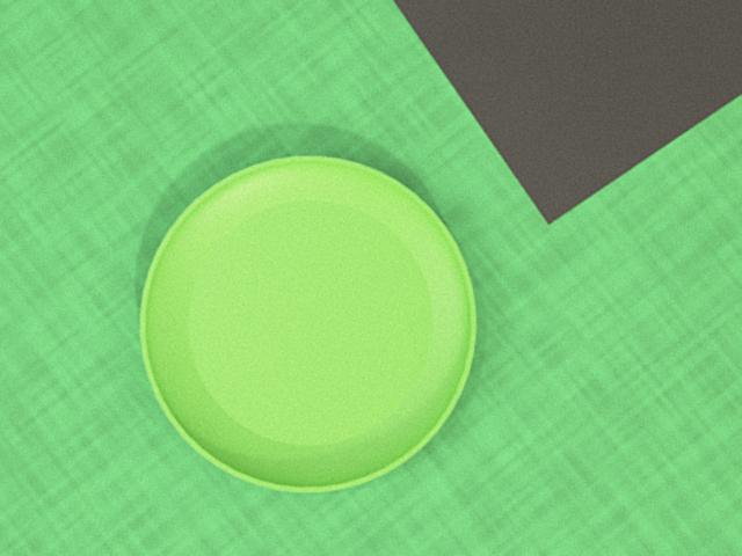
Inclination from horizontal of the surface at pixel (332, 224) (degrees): 0
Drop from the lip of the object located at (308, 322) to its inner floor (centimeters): 1
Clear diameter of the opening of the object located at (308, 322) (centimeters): 13
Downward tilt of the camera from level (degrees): 87
